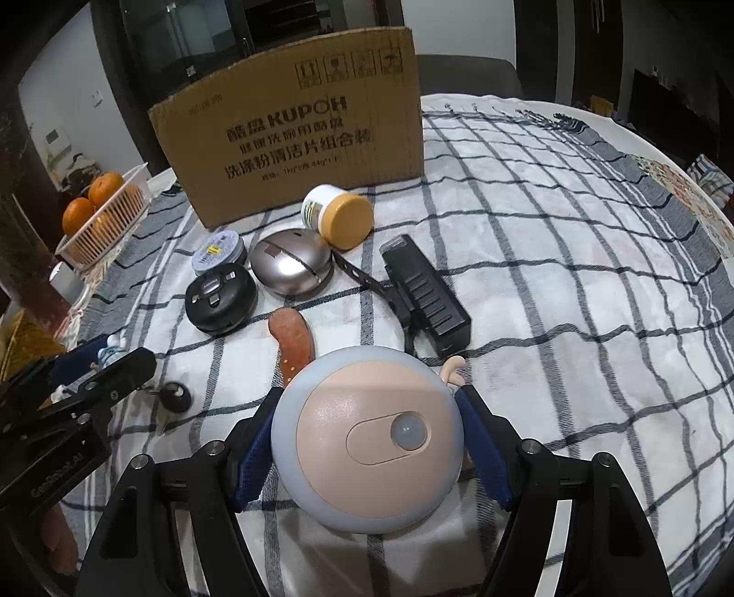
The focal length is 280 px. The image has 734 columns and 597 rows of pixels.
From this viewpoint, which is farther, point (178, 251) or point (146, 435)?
point (178, 251)

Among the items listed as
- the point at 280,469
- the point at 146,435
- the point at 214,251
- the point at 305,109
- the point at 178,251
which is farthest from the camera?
the point at 178,251

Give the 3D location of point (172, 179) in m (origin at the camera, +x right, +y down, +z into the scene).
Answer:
(-0.436, -0.299, 0.452)

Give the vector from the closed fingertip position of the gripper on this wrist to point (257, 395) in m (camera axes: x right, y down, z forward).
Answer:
(-0.065, 0.008, 0.017)

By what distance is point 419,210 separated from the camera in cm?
22.0

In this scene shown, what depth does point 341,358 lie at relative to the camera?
9.2cm

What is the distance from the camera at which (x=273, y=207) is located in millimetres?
253

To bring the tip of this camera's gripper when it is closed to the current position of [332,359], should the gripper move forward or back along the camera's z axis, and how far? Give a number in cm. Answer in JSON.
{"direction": "back", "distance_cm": 3.7}

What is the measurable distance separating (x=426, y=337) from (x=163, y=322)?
20.9 cm

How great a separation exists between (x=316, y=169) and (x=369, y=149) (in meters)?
0.050

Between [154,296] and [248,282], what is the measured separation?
0.122 m

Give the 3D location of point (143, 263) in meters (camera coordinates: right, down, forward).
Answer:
(-0.277, -0.065, 0.258)

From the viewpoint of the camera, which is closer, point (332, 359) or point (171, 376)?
point (332, 359)

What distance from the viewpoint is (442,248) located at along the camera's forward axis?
19.0cm

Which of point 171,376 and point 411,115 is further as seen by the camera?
point 411,115

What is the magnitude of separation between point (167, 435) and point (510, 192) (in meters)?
0.336

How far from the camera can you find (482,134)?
0.317 m

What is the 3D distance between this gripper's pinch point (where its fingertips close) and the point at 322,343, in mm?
48

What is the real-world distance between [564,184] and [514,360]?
0.753 feet

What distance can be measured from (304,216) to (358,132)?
0.292 ft

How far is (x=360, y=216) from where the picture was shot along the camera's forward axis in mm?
190

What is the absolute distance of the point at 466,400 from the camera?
3.83 inches

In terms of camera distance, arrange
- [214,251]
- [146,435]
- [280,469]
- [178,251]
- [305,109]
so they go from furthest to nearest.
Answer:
[178,251], [214,251], [305,109], [146,435], [280,469]

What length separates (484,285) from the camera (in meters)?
0.168

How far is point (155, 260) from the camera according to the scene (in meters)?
0.251

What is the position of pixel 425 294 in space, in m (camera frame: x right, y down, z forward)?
(0.027, -0.011, 0.139)

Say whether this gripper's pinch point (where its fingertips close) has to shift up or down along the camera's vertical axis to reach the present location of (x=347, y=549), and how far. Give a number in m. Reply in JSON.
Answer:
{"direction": "down", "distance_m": 0.068}
